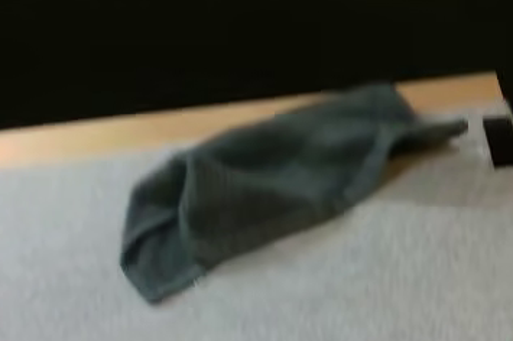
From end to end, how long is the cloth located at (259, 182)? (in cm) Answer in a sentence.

The estimate for the length of the cloth located at (259, 182) is 26.1cm.

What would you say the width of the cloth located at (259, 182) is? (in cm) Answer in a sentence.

The estimated width of the cloth located at (259, 182) is 9.5cm.

